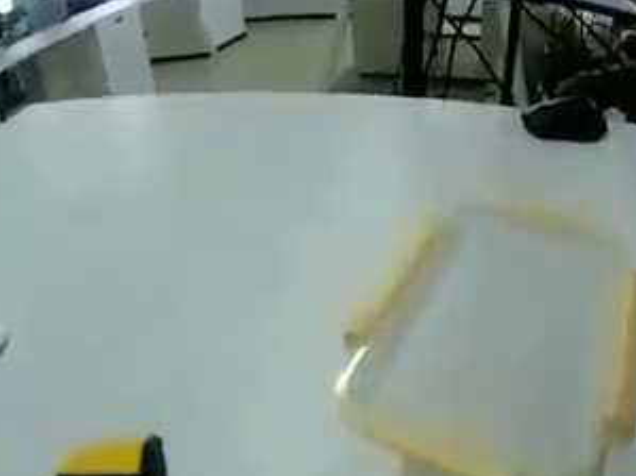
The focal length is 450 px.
Input: what depth is pixel (479, 117) at
I need it in cm. No need to be exact. Leave out the unit.
Output: 46
Input: what depth is pixel (49, 77) at
I need it in cm. No need to be exact. Leave out the unit.
Output: 255
Input: what depth is pixel (245, 26) at
I need it in cm. No need to be exact. Leave out the unit.
Output: 465
